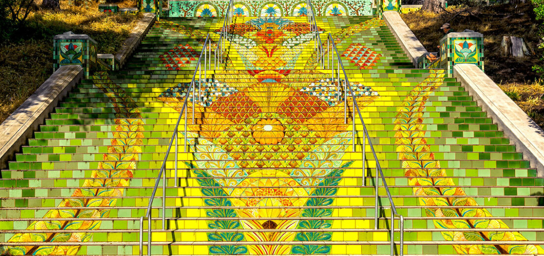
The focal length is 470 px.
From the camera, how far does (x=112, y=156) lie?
7.77m

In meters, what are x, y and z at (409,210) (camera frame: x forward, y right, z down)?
(6.51, 1.90, 1.13)

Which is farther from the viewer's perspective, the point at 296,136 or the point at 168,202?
the point at 296,136

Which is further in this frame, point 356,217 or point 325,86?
point 325,86

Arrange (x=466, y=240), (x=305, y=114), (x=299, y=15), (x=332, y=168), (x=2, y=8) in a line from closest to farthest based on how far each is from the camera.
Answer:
(x=466, y=240)
(x=332, y=168)
(x=305, y=114)
(x=2, y=8)
(x=299, y=15)

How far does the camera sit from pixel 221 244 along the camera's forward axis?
5.97 metres

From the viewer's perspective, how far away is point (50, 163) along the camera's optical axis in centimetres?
756

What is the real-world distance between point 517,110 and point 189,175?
19.2 ft

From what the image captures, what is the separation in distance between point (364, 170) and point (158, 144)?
11.7ft

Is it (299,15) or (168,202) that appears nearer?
(168,202)

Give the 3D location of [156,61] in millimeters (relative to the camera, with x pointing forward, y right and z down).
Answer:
(13249, -3277, -1891)

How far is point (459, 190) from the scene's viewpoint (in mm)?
6883

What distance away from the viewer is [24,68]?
11.4 m

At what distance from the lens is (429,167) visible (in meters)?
7.34

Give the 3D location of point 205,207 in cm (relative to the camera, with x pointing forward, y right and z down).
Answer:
(650, -93, 110)

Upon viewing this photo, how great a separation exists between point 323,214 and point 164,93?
4.84 meters

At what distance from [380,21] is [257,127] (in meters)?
9.63

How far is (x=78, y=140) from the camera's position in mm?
8156

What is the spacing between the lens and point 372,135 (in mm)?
8252

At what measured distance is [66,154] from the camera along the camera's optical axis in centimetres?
775

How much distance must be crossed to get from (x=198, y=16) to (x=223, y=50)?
14.2 ft

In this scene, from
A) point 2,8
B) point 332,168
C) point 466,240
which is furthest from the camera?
point 2,8

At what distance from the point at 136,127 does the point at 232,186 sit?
261 cm
